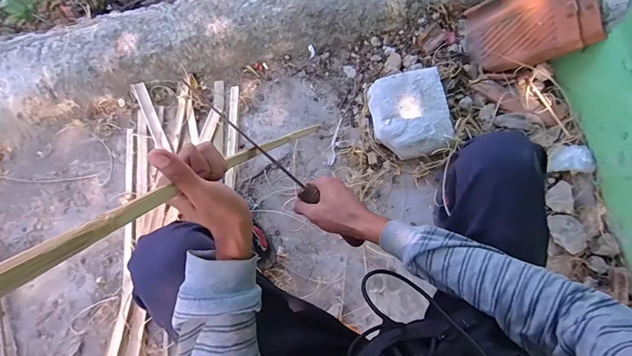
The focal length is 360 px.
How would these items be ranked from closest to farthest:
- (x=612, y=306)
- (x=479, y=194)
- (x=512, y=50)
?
(x=612, y=306)
(x=479, y=194)
(x=512, y=50)

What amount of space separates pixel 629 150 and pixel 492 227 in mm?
637

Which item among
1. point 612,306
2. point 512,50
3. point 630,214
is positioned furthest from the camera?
point 512,50

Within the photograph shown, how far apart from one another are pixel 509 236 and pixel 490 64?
2.537 feet

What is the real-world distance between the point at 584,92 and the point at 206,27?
3.500 feet

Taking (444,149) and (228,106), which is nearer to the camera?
(444,149)

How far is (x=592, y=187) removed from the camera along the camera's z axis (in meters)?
0.965

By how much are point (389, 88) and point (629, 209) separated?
67.2cm

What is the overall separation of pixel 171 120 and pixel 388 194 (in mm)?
685

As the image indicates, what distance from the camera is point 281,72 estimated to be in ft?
3.731

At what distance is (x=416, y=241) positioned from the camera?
465mm

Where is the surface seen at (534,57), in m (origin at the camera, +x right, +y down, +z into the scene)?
(0.625, -0.346, 1.024)

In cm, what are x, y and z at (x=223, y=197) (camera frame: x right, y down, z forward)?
(-9.1, 1.9, 35.2)

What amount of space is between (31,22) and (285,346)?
6.565 feet

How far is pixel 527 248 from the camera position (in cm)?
49.0

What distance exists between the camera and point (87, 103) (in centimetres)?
108.6

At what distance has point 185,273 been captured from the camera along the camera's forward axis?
1.279 ft

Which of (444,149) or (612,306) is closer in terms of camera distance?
(612,306)

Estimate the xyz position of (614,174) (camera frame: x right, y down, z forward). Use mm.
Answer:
(761, -8, 913)

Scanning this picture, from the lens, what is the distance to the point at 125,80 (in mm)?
1085

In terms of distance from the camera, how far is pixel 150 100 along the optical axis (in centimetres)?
107.6

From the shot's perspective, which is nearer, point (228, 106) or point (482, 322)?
point (482, 322)

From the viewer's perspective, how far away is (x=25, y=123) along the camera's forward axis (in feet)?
3.481
